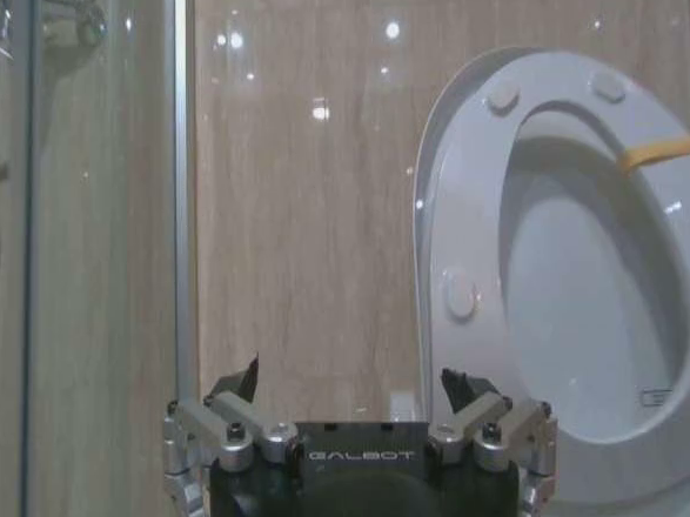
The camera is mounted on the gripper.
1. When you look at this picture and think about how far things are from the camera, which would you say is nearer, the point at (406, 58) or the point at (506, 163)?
point at (506, 163)
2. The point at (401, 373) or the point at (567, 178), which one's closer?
point at (567, 178)
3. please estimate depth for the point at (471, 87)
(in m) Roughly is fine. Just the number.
0.53
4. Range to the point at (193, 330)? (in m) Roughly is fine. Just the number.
0.72
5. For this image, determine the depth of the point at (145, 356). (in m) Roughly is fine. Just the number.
0.67
